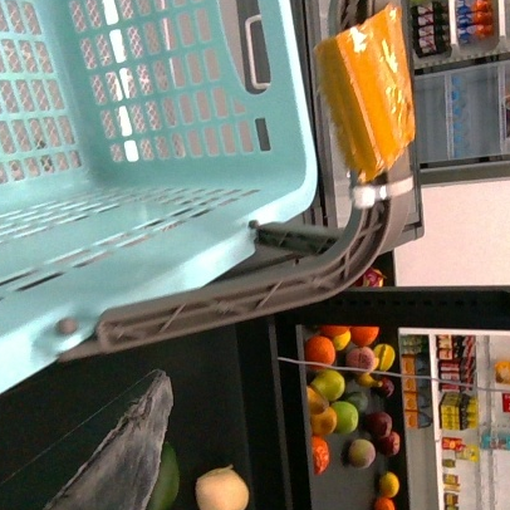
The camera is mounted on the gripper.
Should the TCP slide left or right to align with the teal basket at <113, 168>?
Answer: left
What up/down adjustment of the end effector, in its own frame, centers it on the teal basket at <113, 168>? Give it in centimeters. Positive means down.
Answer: 5.1
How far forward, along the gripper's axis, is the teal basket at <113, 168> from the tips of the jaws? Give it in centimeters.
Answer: 32.2
